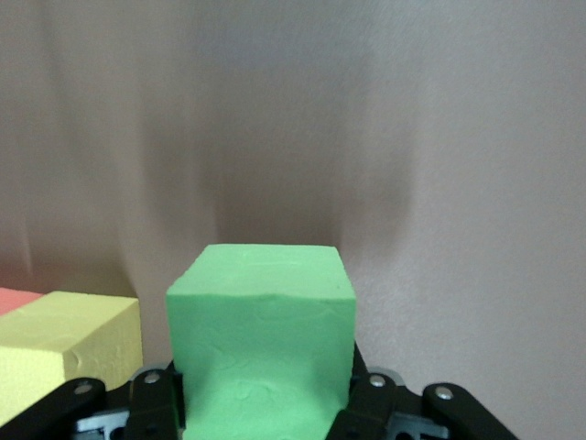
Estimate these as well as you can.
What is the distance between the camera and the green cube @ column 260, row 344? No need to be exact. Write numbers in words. Eleven centimetres
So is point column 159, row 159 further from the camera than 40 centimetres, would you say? No
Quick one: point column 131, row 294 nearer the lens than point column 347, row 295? No
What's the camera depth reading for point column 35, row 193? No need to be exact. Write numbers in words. Twenty-one centimetres
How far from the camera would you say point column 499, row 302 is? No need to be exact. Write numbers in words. Nineteen centimetres
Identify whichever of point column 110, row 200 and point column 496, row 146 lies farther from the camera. Point column 110, row 200
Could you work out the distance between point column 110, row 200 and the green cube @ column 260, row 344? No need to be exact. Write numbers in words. Fifteen centimetres
